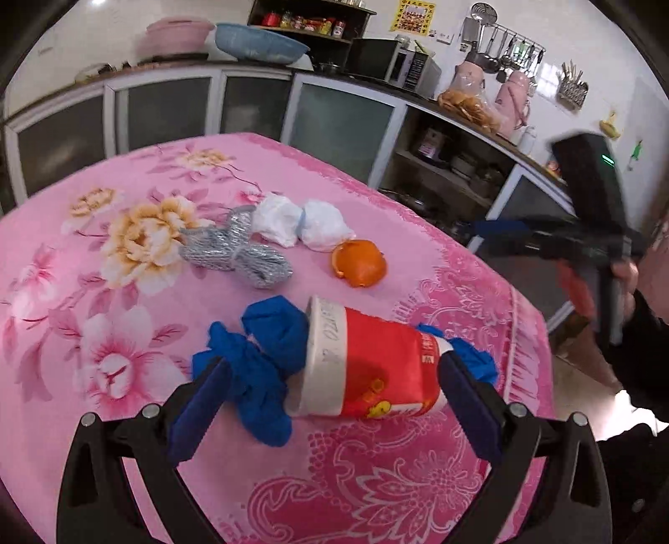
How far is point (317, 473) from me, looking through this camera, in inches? About 4.4 inches.
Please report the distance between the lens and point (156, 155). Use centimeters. About 32.1 centimeters.
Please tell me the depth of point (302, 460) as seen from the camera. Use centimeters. About 11.5 centimeters.
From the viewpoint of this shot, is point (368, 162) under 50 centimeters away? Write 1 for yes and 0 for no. 0
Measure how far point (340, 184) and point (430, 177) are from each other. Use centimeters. About 131.8 centimeters.
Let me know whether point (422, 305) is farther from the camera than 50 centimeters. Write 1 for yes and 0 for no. 0
